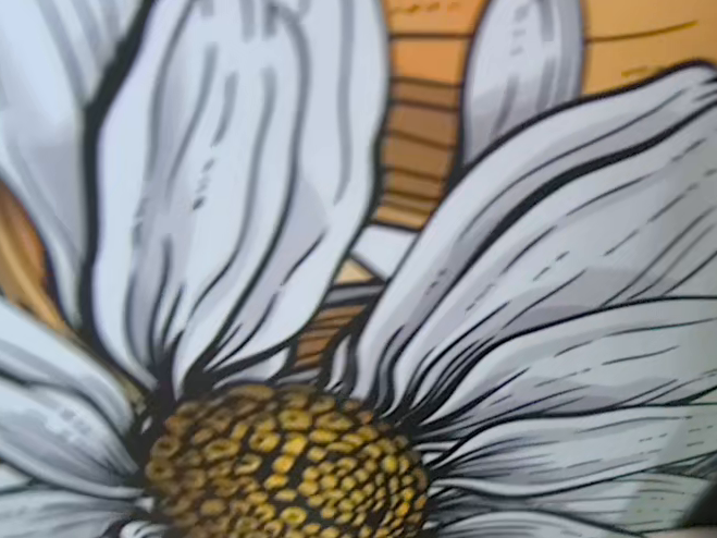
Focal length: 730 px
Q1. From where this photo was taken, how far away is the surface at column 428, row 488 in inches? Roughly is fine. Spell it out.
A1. Nine inches.

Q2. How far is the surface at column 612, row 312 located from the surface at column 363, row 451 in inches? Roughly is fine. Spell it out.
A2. Three inches.

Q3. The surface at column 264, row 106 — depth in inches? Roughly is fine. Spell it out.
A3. Six inches.

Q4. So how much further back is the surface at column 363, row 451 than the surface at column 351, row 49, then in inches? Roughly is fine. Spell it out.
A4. Three inches.

